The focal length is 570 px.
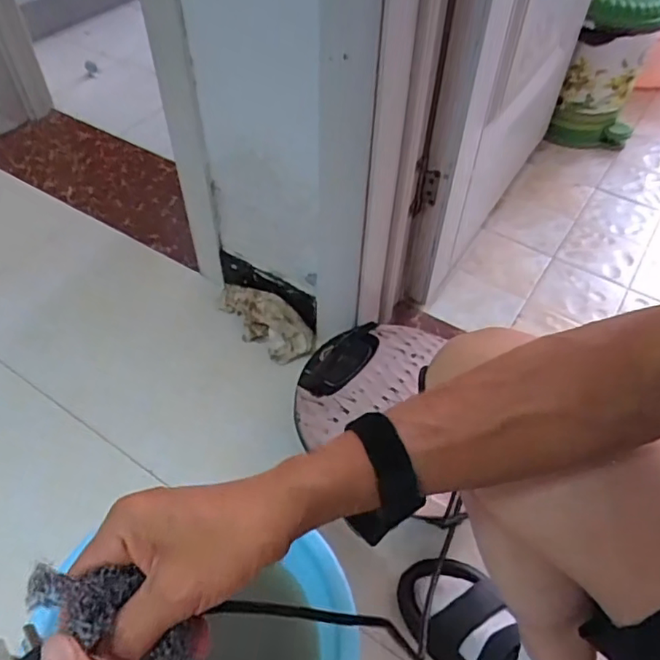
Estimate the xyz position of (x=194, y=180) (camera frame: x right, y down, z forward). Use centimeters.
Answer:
(-21.8, -24.1, 91.7)

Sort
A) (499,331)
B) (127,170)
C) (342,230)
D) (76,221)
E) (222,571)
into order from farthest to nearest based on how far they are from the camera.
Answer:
(127,170), (76,221), (342,230), (499,331), (222,571)

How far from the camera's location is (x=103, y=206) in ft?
4.017

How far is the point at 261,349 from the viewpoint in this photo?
94.2 centimetres

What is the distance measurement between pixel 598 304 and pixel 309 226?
0.591 metres

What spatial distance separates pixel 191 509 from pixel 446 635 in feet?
1.611

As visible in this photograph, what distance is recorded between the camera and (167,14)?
0.663m

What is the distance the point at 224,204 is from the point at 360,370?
1.177 feet

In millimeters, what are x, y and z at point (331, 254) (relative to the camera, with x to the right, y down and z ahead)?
(2, -108, 816)

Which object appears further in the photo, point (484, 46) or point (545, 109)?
point (545, 109)

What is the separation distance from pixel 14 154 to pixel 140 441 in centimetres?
85.7

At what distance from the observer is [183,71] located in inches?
29.04

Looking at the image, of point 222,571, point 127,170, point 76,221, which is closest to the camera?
point 222,571

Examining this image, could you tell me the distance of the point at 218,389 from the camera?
91.6 centimetres

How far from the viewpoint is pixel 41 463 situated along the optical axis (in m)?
0.865

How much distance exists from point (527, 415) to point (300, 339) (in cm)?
62.4

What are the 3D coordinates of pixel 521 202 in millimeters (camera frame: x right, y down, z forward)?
(418, -277, 1238)

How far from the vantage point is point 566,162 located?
1.384m

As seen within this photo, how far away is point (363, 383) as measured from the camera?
78.4cm

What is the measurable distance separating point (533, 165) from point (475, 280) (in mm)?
413

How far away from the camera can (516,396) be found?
12.54 inches

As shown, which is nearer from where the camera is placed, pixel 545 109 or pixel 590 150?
pixel 545 109

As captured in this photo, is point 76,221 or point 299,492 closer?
point 299,492
